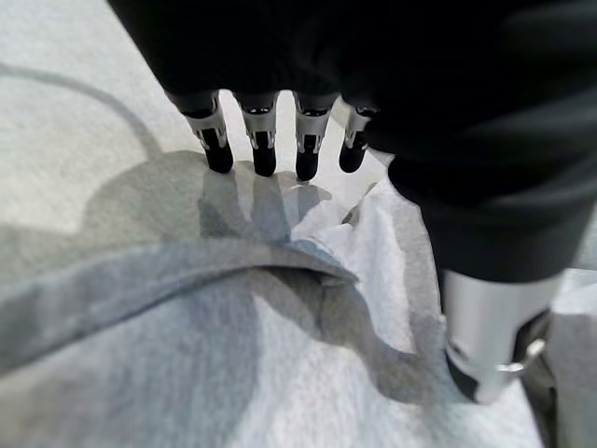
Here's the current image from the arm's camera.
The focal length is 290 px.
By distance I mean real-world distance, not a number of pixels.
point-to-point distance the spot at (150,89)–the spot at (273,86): 0.123 m
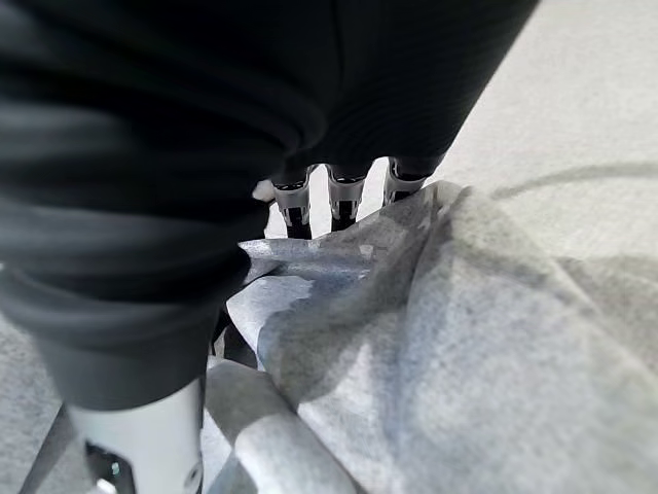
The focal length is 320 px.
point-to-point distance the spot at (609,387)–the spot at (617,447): 0.017 m
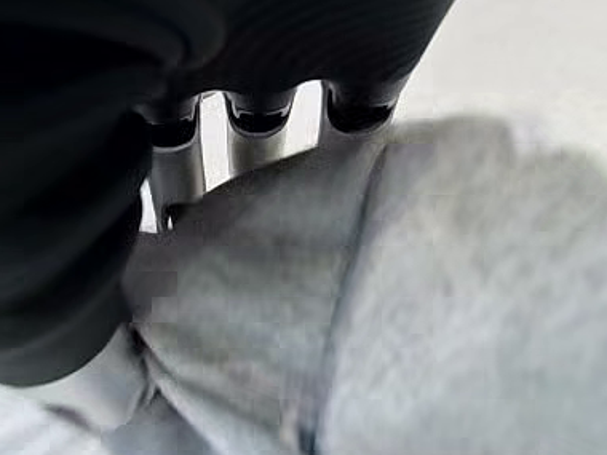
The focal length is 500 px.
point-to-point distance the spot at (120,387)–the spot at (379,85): 0.085 m
